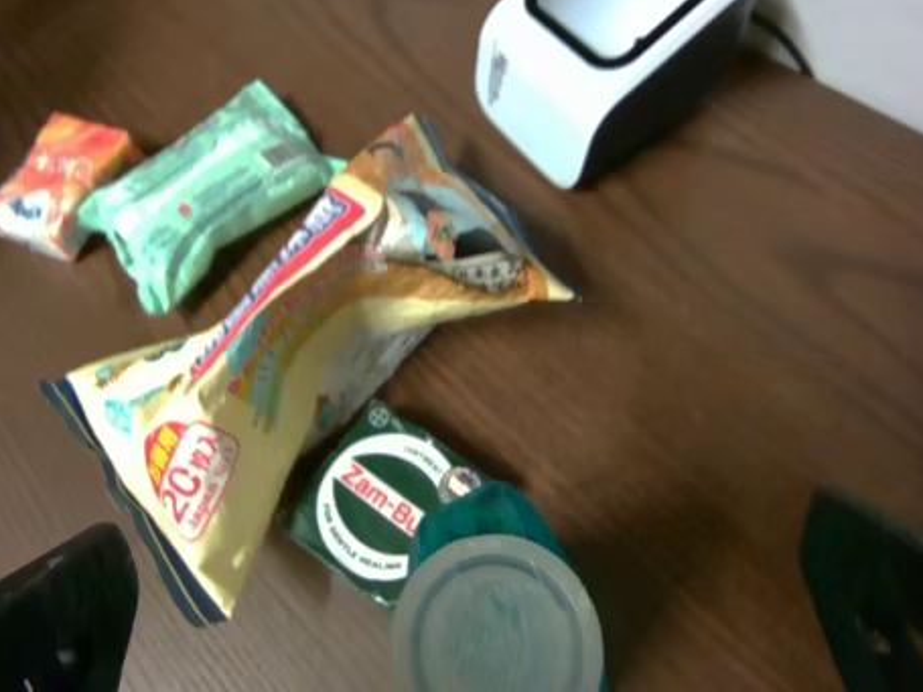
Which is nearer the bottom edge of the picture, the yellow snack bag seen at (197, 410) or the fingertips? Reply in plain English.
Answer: The fingertips are nearer the bottom of the picture than the yellow snack bag seen at (197, 410).
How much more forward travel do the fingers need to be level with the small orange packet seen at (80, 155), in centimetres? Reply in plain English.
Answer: Along where the gripper points, the separation between its tips and the small orange packet seen at (80, 155) is 27.7 cm.
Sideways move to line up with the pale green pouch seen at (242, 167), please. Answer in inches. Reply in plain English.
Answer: To be in line with the pale green pouch seen at (242, 167), the fingertips should slide 4.1 in left.
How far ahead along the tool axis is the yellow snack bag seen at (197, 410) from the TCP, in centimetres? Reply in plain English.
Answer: Measured along the approach axis, the fingertips are short of the yellow snack bag seen at (197, 410) by 11.1 cm.
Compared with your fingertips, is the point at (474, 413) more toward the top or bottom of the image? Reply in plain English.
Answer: The point at (474, 413) is nearer the top of the image than the fingertips.
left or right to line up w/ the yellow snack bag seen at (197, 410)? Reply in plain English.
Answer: From the hand's current position, the yellow snack bag seen at (197, 410) is to the left.
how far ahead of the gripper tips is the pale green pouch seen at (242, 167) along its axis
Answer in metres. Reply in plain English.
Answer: To be level with the pale green pouch seen at (242, 167), the gripper must still advance 0.257 m.
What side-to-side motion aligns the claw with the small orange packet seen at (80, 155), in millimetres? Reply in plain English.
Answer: To line the gripper up with the small orange packet seen at (80, 155), it needs to move 195 mm left.
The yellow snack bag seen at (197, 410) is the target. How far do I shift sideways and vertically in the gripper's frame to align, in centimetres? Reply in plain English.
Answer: Aligning the claw with the yellow snack bag seen at (197, 410) in gripper coordinates takes 8.2 cm left and 4.4 cm down.
